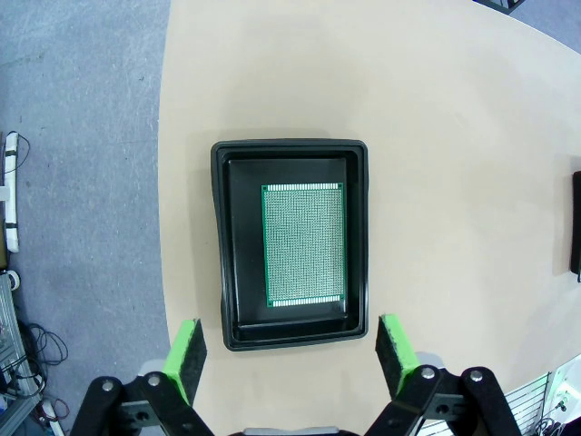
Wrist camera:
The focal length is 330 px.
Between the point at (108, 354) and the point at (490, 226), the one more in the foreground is the point at (490, 226).
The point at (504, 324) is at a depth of 38.0 centimeters.
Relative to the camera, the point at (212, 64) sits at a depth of 28.9 centimeters.
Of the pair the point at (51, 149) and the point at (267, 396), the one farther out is the point at (51, 149).
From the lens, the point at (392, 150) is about 32.7 centimeters away.
